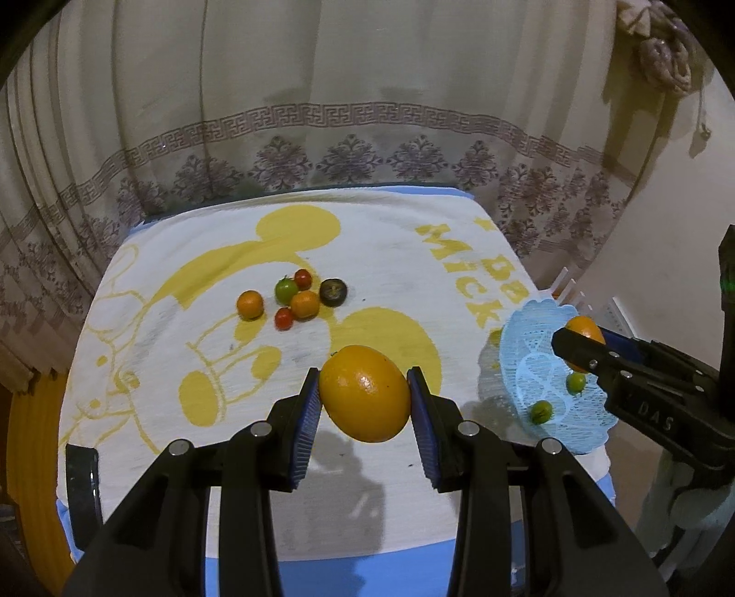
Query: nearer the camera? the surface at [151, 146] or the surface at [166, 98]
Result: the surface at [166, 98]
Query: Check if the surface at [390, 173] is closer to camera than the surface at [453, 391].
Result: no
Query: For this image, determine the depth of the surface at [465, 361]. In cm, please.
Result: 33.9 centimetres
